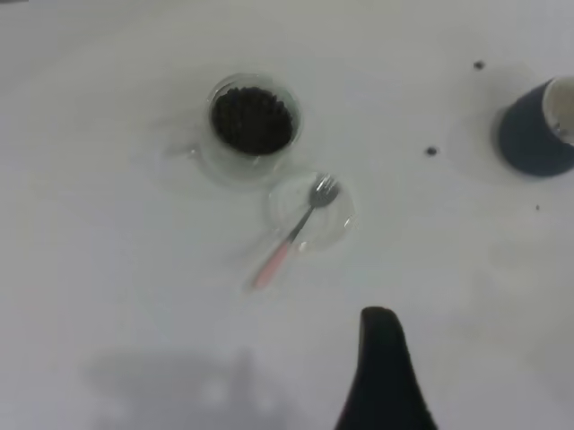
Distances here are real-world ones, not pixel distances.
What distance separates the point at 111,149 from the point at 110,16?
148mm

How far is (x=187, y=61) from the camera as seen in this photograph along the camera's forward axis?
0.579 m

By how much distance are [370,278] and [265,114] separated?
19.3 cm

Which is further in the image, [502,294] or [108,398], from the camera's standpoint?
[502,294]

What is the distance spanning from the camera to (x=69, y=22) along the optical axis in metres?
0.568

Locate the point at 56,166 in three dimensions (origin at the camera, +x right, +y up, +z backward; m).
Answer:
(-0.225, 0.053, -0.527)

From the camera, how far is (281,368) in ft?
1.685

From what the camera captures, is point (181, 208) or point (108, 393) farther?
point (181, 208)

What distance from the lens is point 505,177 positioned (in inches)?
23.69

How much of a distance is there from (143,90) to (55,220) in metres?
0.157

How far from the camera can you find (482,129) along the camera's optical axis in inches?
24.18

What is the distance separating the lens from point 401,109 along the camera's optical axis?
0.605 meters

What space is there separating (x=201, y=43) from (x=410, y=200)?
27.7 cm

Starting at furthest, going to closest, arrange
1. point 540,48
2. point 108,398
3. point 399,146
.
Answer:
point 540,48 > point 399,146 > point 108,398

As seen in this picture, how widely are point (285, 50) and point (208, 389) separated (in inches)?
14.20

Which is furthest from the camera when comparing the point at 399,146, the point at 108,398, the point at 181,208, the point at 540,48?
the point at 540,48

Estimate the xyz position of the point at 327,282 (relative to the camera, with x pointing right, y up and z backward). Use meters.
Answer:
(0.034, -0.061, -0.541)

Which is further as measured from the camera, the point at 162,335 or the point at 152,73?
the point at 152,73

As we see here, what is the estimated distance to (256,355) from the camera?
513 millimetres

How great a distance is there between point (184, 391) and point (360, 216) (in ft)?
0.788

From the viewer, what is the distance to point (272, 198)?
0.554 metres

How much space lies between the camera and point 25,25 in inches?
22.03

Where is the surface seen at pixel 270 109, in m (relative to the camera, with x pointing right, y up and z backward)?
(-0.021, 0.102, -0.498)
